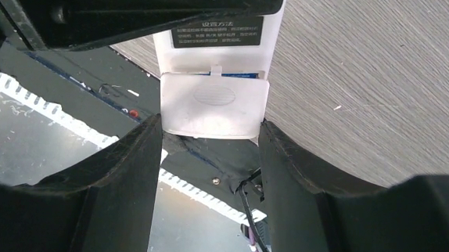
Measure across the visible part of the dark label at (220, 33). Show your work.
Actual size ≈ 3.3 cm
Endpoints: (172, 38), (261, 30)
Size in the image = √((261 - 172)² + (38 - 30)²) = 89 px
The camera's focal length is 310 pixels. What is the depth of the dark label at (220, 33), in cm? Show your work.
Distance = focal length · actual size / size in the image = 310 · 3.3 / 89 = 11.5 cm
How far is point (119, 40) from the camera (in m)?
0.100
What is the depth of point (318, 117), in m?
0.336
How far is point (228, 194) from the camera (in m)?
0.408
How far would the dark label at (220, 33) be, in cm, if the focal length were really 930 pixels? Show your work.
Distance = focal length · actual size / size in the image = 930 · 3.3 / 89 = 34.5 cm
